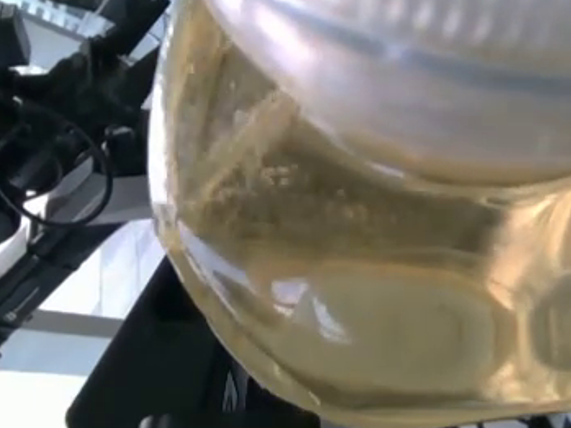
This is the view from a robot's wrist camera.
Prompt: Which is more close to camera, the surface at x=23, y=288 or the surface at x=2, y=129?
Response: surface at x=2, y=129

Prompt: what is distance of the surface at x=97, y=216 to the camera
Give it in cm. Leave out the unit.
Response: 68.4

Prompt: What's the camera's distance to the surface at x=64, y=200, in cm? Leave out the unit.
Response: 69.0

